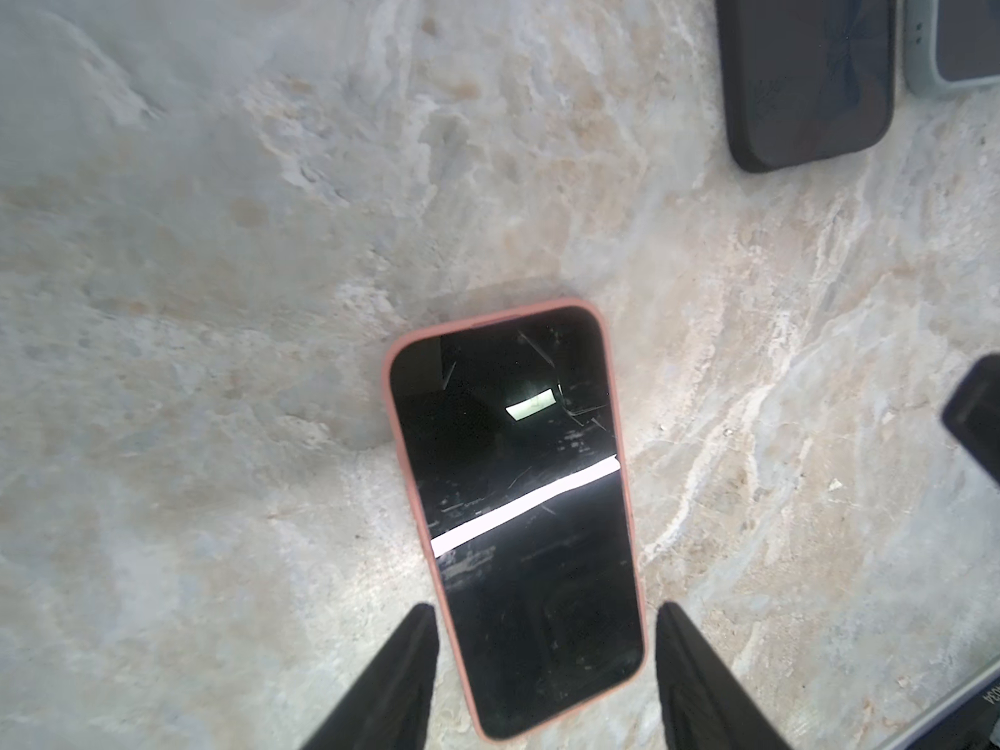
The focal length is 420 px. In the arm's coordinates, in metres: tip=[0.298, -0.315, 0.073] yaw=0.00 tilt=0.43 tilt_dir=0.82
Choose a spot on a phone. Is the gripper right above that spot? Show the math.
Phone: at (516, 518)
Spot straight below the gripper: (494, 516)
Error right in the picture ~ 0.008 m
Error up in the picture ~ -0.002 m
Picture right, in the arm's axes = (cos(yaw), sin(yaw)) = (cos(0.00), sin(0.00)) = (1.000, 0.000)
Picture up, in the arm's axes = (-sin(yaw), cos(yaw)) = (0.000, 1.000)
Move = error right * picture right + error up * picture up = 0.008 * (1.000, 0.000) + (-0.002) * (0.000, 1.000) = (0.008, -0.002) m
Target = tip + move = (0.298, -0.315) + (0.008, -0.002) = (0.306, -0.317) m
Distance to move = sqrt(0.008**2 + (-0.002)**2) = 0.008 m
Lined up (within 0.02 m)? 0.008 < 0.02, so yes
